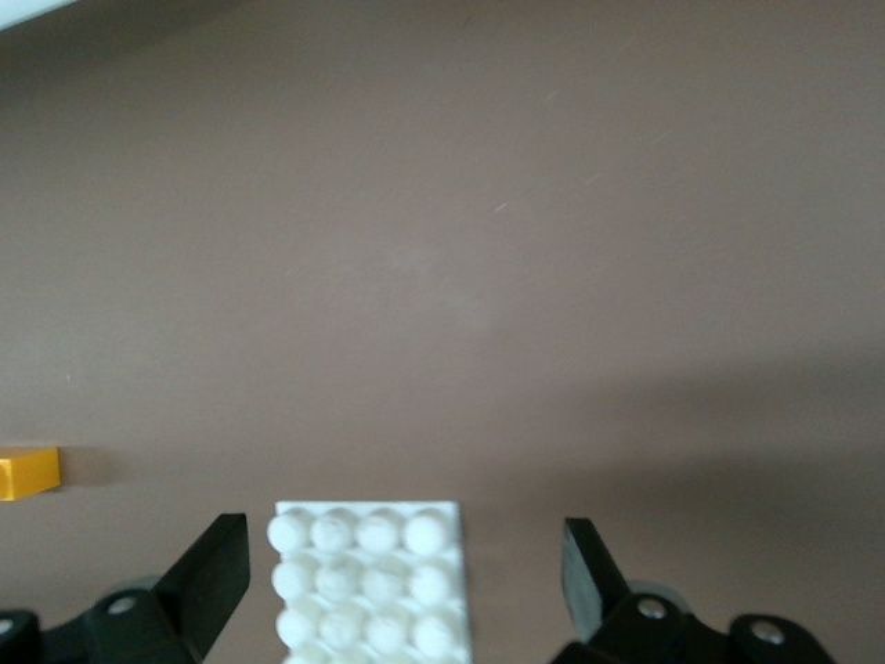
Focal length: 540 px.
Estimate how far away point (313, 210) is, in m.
0.355
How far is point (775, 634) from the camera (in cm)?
9.4
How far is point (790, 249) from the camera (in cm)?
27.9
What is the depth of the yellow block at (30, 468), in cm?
39.9
